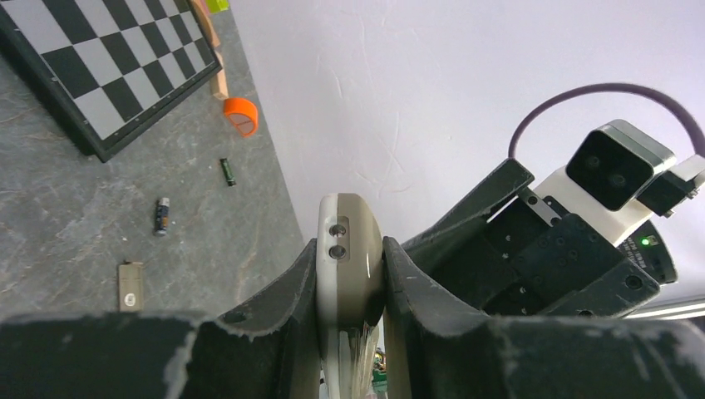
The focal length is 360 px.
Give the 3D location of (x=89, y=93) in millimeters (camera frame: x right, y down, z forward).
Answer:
(-227, -90, 300)

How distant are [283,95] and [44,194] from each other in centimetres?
56.1

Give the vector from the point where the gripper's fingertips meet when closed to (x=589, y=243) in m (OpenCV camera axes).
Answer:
(0.139, 0.007, 0.062)

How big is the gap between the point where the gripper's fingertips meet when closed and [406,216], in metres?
0.677

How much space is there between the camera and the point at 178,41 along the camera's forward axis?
0.453m

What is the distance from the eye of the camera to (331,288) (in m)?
0.105

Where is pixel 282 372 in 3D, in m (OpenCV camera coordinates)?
(-0.013, 0.029, 0.060)

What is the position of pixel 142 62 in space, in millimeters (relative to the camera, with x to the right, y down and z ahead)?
(-227, -145, 375)

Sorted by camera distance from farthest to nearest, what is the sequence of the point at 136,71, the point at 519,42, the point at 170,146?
the point at 519,42
the point at 170,146
the point at 136,71

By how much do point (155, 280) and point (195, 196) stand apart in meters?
0.129

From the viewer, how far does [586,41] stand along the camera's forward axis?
2.259ft

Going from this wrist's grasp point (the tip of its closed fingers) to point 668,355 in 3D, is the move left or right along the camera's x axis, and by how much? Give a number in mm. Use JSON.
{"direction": "right", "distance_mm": 29}

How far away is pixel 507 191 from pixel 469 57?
58.7 centimetres

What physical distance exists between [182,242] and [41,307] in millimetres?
161

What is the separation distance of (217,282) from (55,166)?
0.735ft

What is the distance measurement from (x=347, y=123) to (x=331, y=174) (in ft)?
0.392

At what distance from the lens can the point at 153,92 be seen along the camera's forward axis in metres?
0.380

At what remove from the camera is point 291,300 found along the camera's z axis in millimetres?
84

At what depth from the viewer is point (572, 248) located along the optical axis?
0.216 metres

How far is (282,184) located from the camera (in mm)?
762

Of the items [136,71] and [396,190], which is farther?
[396,190]

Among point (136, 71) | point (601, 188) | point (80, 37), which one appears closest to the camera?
point (601, 188)

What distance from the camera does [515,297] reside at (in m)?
0.229

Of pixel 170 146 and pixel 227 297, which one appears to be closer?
pixel 170 146

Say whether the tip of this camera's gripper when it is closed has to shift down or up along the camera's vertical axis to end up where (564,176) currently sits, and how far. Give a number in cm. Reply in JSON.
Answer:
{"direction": "up", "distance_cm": 3.5}

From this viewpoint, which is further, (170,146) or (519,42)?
(519,42)

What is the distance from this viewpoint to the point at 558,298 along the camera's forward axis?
21.4 centimetres
